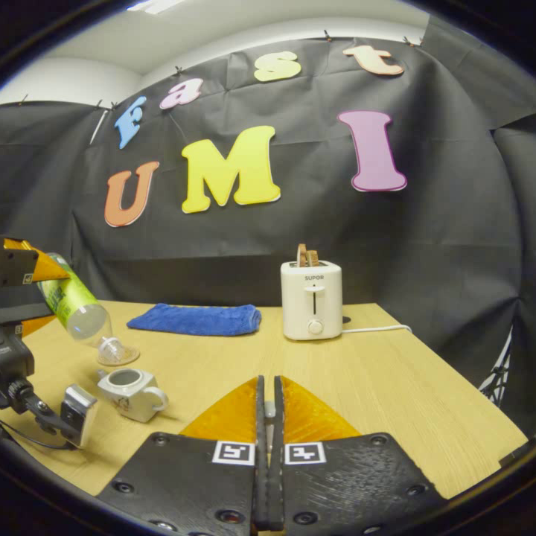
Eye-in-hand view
With the camera at the origin and axes x right, y down, z forward, what are the coordinates of the white toaster in centimeters? -> (7.2, 2.9, 44.7)
